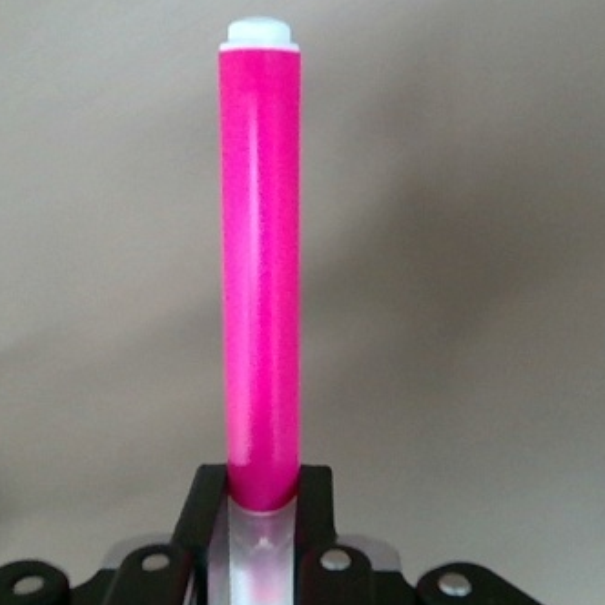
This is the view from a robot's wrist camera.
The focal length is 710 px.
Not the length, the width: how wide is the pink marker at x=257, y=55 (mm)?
I'd say 14 millimetres.
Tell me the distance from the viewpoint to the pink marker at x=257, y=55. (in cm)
It's 12.6 centimetres away.
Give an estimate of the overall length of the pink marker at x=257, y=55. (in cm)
It's about 9.7 centimetres long.
